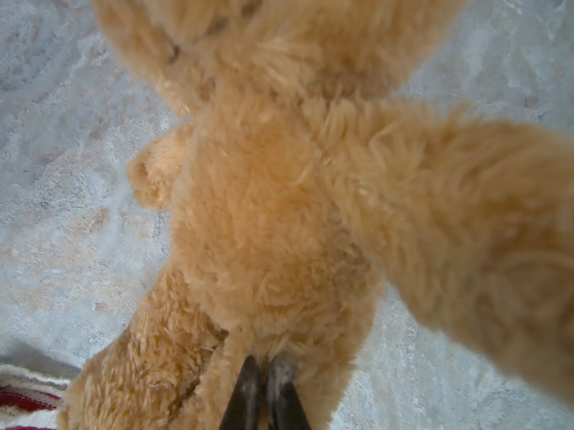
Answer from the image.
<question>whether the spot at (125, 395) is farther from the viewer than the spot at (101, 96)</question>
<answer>No</answer>
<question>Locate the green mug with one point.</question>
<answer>I can't answer that: there isn't a green mug in the photo.</answer>
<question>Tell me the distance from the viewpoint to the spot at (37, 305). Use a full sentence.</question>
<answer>Along the camera's viewing axis, the spot at (37, 305) is 15.7 cm out.</answer>
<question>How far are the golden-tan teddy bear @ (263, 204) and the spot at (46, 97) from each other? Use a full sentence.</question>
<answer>The direct distance between the golden-tan teddy bear @ (263, 204) and the spot at (46, 97) works out to 21.1 cm.</answer>
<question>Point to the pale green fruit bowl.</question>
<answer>I'd need a view that shows the pale green fruit bowl, and this one doesn't.</answer>
